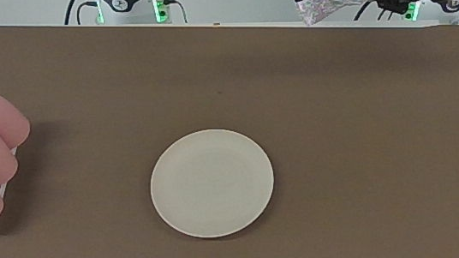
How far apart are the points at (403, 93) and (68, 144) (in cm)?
70.2
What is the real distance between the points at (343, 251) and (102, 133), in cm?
53.4
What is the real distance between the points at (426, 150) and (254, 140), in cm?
34.3
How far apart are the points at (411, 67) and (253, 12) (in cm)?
99.8
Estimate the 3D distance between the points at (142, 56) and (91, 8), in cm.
30.2
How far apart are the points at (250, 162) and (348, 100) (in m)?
0.259
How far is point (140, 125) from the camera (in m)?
1.075
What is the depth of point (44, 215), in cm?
95.3
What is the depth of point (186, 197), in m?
0.973
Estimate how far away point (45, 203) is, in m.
0.968
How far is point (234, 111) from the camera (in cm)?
110.2
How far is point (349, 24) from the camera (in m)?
1.251
